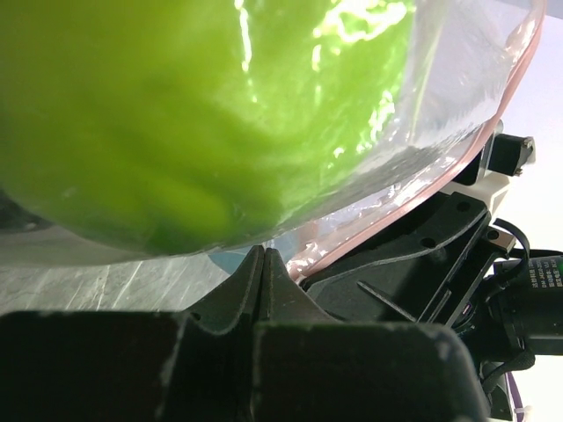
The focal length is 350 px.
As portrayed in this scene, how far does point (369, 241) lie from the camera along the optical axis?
0.184 m

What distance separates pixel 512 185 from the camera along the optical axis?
0.723ft

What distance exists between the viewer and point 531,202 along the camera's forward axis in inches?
26.85

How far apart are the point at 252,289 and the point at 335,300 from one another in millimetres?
79

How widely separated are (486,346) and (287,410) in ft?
0.978

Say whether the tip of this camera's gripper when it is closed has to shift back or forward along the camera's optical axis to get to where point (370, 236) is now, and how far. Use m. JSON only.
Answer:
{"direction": "forward", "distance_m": 0.035}

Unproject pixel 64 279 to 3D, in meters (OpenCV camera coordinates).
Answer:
(-0.116, 0.035, 0.184)

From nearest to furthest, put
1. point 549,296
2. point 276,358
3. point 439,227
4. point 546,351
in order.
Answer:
point 276,358 < point 439,227 < point 549,296 < point 546,351

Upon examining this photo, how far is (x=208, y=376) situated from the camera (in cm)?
5.0

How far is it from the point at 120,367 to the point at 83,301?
209mm

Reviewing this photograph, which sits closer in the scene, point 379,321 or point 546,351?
point 379,321

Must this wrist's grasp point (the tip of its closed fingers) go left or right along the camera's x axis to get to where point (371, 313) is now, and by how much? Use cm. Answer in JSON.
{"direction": "right", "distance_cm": 5.5}

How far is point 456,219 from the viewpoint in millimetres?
188

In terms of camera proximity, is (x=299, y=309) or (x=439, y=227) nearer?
(x=299, y=309)

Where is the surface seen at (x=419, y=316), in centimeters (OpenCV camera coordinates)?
(7.6, 5.6, 18.6)

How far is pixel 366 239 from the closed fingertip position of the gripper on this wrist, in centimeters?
5.8

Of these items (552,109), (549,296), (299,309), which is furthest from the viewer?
(552,109)

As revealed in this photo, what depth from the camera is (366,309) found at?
0.181 meters

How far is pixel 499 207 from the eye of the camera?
21.7 cm

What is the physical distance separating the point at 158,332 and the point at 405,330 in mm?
23

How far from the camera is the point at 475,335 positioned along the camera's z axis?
0.269 meters

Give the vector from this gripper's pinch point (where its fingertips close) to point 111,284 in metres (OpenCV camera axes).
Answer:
(-0.107, 0.030, 0.080)

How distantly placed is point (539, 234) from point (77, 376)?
0.849 meters

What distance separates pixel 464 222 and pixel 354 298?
0.244 feet

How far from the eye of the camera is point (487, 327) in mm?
266

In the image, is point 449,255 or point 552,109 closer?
point 449,255

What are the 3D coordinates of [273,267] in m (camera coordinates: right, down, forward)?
(-0.002, 0.018, 0.115)
